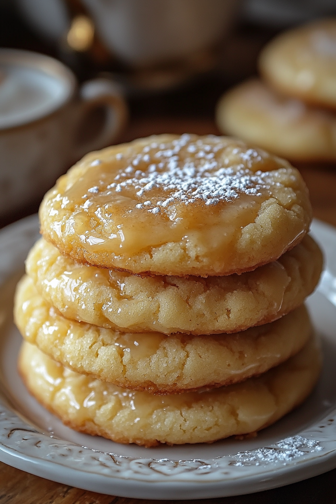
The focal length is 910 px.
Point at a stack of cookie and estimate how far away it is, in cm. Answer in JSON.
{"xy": [171, 293], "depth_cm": 23.6}
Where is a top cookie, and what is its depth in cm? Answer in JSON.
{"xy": [177, 207], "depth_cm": 23.9}
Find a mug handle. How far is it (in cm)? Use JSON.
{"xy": [111, 119], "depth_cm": 42.0}
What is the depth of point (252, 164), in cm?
26.4
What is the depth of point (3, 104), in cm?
39.5
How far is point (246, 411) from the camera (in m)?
0.249
